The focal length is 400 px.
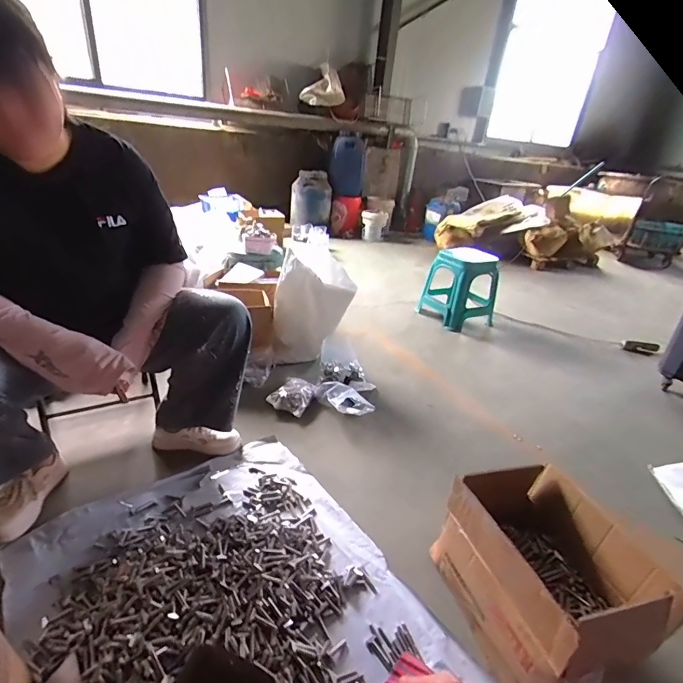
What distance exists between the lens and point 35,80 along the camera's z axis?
684 mm

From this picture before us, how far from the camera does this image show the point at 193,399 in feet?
3.66

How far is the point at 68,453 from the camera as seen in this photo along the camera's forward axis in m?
1.16

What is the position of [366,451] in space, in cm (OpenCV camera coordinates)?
(8.0, 35.8, 128.2)

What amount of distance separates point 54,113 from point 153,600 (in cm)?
92.4

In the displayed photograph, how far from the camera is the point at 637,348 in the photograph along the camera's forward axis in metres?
2.26

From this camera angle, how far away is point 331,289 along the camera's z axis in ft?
5.52

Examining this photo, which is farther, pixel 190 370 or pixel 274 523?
pixel 190 370

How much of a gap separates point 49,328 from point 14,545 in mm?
523

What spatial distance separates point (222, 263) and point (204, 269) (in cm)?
10.2

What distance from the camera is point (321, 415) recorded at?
1.44 metres

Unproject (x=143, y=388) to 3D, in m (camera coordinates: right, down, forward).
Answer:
(-0.766, 0.187, 1.528)

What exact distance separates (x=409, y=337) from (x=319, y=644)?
1367mm

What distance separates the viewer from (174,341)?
1.06 metres

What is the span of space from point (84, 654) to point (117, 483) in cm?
48.3

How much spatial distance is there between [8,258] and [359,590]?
3.443 feet

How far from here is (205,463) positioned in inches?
46.48

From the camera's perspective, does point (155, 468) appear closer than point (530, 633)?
No

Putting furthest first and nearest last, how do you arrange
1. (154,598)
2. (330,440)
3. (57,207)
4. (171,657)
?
(330,440), (57,207), (154,598), (171,657)

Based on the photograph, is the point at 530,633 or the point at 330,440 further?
the point at 330,440

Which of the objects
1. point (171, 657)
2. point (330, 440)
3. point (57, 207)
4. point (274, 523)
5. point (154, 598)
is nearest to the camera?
point (171, 657)

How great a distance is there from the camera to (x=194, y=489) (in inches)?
42.57

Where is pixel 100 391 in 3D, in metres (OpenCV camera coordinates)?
(-0.527, 0.110, 0.864)
